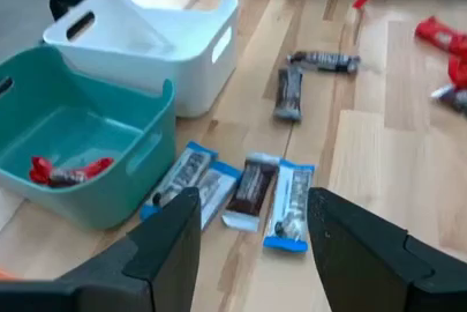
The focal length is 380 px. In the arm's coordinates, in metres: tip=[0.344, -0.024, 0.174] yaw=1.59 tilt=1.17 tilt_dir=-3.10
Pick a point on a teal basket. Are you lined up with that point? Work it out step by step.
Teal basket: at (52, 134)
Spot straight below the gripper: below the picture
Gap right in the picture ≈ -0.208 m
Gap up in the picture ≈ 0.235 m
Picture right, in the arm's axes = (cos(yaw), sin(yaw)) = (cos(1.59), sin(1.59)) = (-0.019, 1.000)
Picture up, in the arm's axes = (-sin(yaw), cos(yaw)) = (-1.000, -0.019)
Move = gap right × picture right + gap up × picture up = -0.208 × (-0.019, 1.000) + 0.235 × (-1.000, -0.019) = (-0.231, -0.212) m
New position = tip + move = (0.344, -0.024) + (-0.231, -0.212) = (0.113, -0.236) m
Distance to move = √((-0.231)² + (-0.212)²) = 0.314 m
Lined up (within 0.02 m)? 0.314 ≥ 0.02, so no
